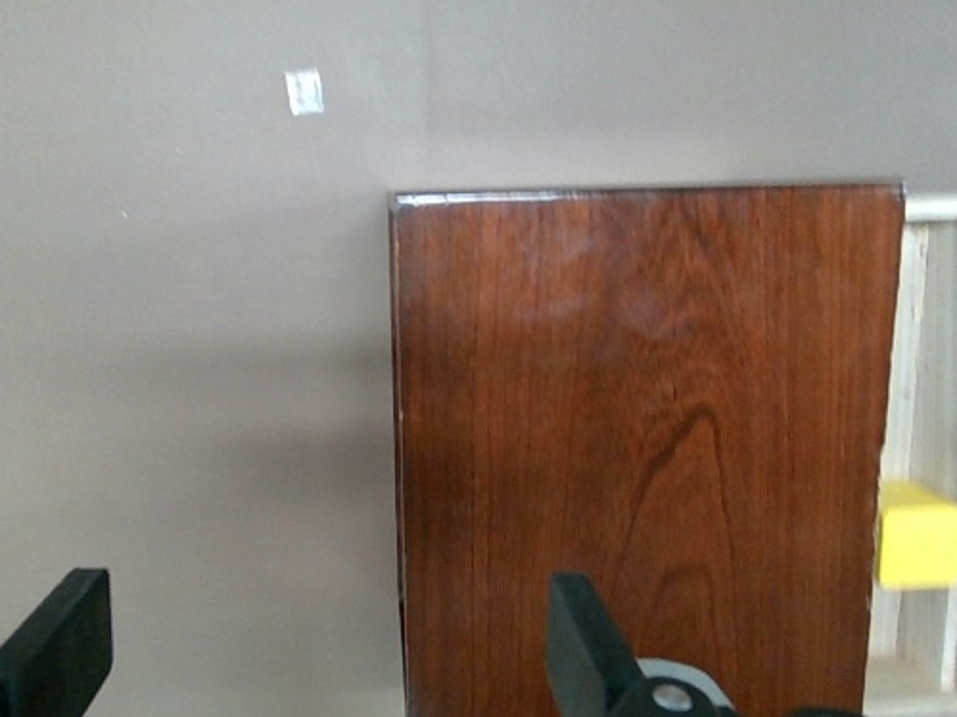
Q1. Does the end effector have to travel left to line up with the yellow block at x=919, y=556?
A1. no

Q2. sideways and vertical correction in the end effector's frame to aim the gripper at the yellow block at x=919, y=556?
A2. right 33.7 cm, then down 11.3 cm

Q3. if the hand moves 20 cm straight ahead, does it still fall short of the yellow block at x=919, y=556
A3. yes

